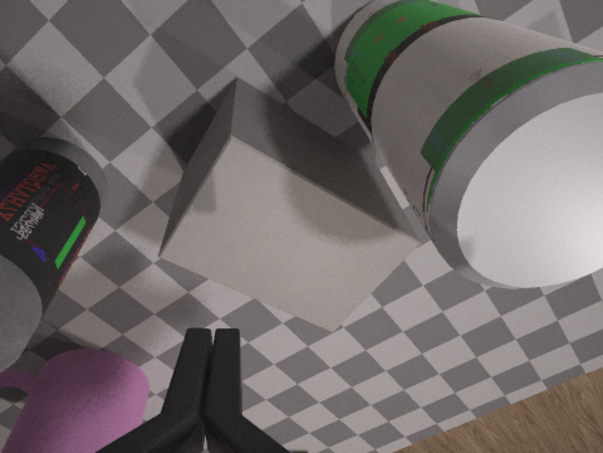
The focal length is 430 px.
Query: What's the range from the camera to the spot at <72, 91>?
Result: Approx. 19.4 cm.
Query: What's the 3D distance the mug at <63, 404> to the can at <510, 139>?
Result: Approx. 28.1 cm.
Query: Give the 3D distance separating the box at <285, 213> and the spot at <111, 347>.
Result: Approx. 20.6 cm.
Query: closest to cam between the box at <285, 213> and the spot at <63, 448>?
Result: The box at <285, 213>.
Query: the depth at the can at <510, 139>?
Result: Approx. 8.1 cm.
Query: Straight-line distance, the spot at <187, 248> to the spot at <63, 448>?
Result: Approx. 16.5 cm.
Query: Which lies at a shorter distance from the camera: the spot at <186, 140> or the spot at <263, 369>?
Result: The spot at <186, 140>.
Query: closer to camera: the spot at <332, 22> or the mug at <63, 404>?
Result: The spot at <332, 22>.
